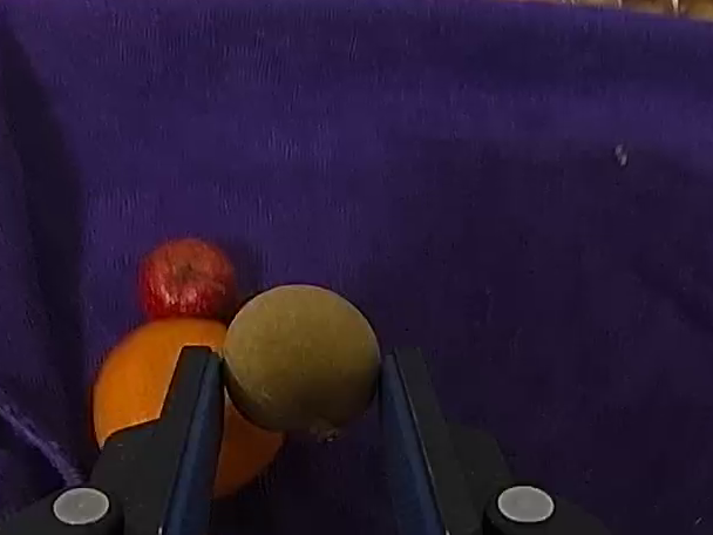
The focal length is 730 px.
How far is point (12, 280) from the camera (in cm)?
15.4
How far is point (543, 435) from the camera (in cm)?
16.5
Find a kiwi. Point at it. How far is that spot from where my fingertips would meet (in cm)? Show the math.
Where the fingertips would meet: pixel (299, 372), depth ~ 13.1 cm
Kiwi: pixel (300, 359), depth ~ 11.5 cm
Ahead = object depth - fingertip depth = 11.5 - 13.1 = -1.6 cm
Right of the fingertips ~ 0.0 cm
Down from the fingertips ~ -0.6 cm
Straight-line distance = sqrt(ahead**2 + right**2 + down**2) = sqrt((-1.6)**2 + 0.0**2 + (-0.6)**2) = 1.7 cm
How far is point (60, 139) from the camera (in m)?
0.193
